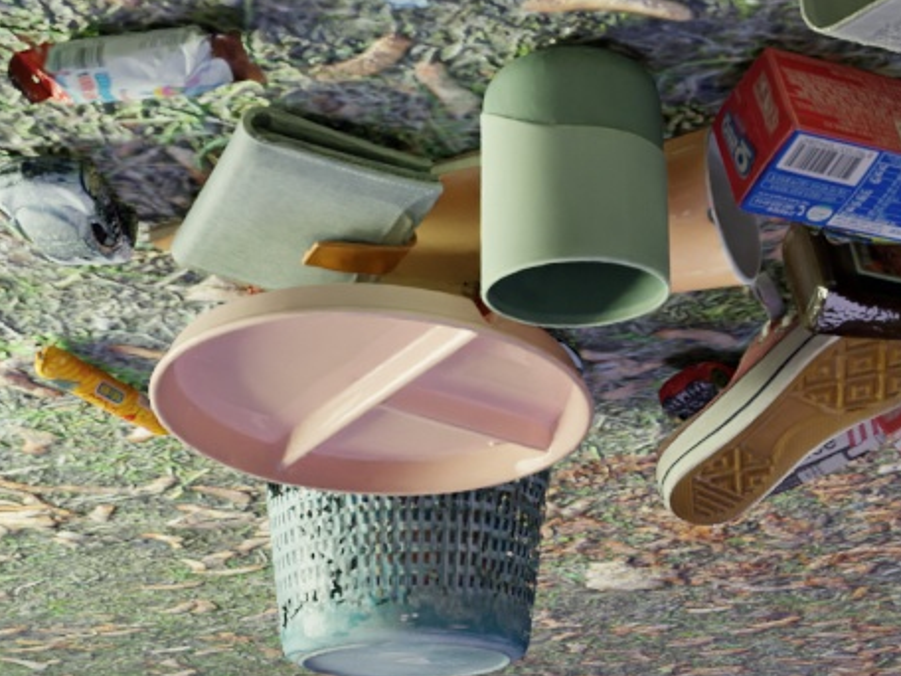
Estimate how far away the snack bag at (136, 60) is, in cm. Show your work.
Endpoints: (10, 79), (248, 53)
Physical size ≈ 10.2 cm
Apparent size = √((248 - 10)² + (79 - 53)²) = 239 px
Focal length ≈ 1810 px
Depth = focal length · physical size / apparent size = 1810 · 10.2 / 239 = 77.2 cm
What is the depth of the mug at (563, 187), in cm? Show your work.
Endpoints: (574, 44), (574, 329)
Physical size ≈ 12.7 cm
Apparent size = 329 - 44 = 285 px
Depth = focal length · physical size / apparent size = 1810 · 12.7 / 285 = 80.7 cm
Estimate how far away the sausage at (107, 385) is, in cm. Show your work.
Endpoints: (33, 362), (167, 432)
Physical size ≈ 9.9 cm
Apparent size = √((167 - 33)² + (432 - 362)²) = 151 px
Depth = focal length · physical size / apparent size = 1810 · 9.9 / 151 = 118.7 cm
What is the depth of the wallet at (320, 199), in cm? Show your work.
Endpoints: (212, 168), (413, 238)
Physical size ≈ 10.5 cm
Apparent size = √((413 - 212)² + (238 - 168)²) = 213 px
Depth = focal length · physical size / apparent size = 1810 · 10.5 / 213 = 89.2 cm
